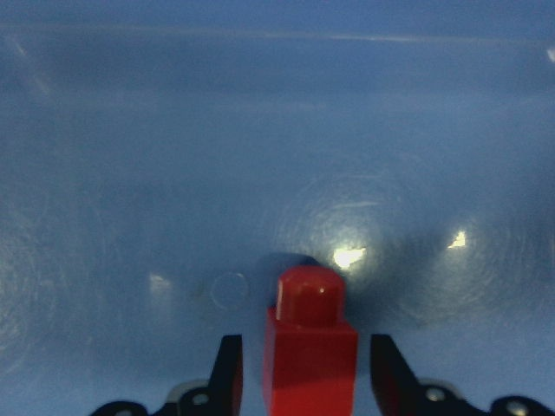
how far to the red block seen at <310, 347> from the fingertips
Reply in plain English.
roughly 19 mm
